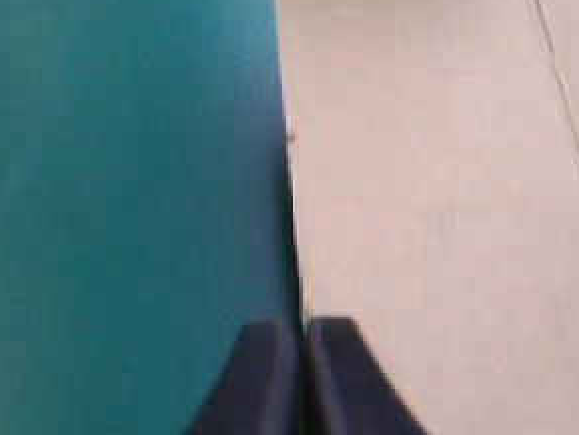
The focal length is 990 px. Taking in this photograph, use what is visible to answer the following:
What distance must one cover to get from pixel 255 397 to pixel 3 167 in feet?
0.991

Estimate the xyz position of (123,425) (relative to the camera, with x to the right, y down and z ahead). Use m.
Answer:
(-0.050, 0.062, 0.303)

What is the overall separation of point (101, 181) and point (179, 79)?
0.061 metres

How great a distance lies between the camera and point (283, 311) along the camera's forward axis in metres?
0.327

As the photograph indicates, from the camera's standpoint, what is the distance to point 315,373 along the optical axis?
102 mm

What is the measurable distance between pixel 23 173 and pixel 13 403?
0.099 metres

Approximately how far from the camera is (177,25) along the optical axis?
0.430m

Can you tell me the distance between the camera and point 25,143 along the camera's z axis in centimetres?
38.5

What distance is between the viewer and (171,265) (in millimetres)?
342

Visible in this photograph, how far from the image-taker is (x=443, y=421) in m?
0.221

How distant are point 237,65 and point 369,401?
1.066ft

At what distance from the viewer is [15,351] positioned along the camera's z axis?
0.322 meters

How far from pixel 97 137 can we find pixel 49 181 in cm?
2.7

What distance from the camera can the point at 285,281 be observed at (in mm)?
336

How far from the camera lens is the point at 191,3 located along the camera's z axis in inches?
17.34

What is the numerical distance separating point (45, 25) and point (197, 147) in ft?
0.359

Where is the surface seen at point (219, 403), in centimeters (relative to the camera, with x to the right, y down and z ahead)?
(-0.7, 1.8, 9.6)

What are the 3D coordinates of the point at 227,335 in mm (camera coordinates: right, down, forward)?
(-20, 38, 322)
